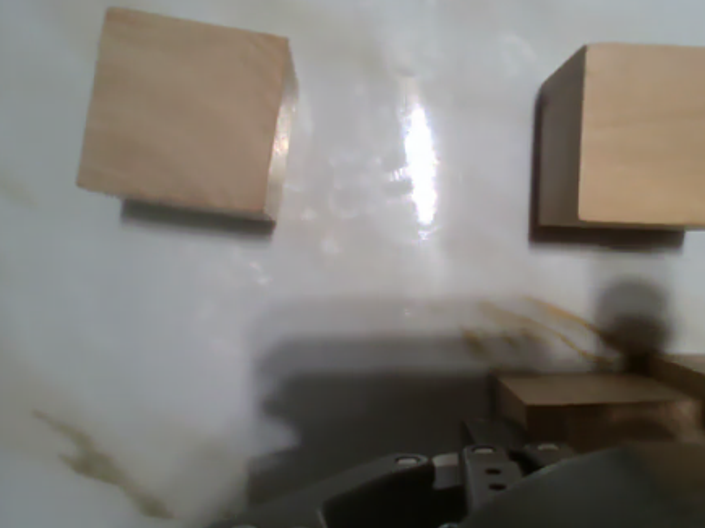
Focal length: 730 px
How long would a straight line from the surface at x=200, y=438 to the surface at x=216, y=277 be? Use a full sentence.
The direct distance between the surface at x=200, y=438 and the surface at x=216, y=277 works out to 5.4 centimeters.

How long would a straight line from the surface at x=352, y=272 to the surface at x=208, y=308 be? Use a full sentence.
The direct distance between the surface at x=352, y=272 and the surface at x=208, y=308 works out to 5.0 centimeters.

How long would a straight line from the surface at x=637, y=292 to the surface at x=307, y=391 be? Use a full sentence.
The direct distance between the surface at x=637, y=292 and the surface at x=307, y=391 works out to 11.6 centimeters.

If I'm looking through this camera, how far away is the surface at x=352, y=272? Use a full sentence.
The surface at x=352, y=272 has a depth from the camera of 24.5 centimeters.

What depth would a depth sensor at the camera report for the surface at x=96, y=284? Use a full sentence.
From the viewpoint of this photo, the surface at x=96, y=284 is 24.6 centimeters away.

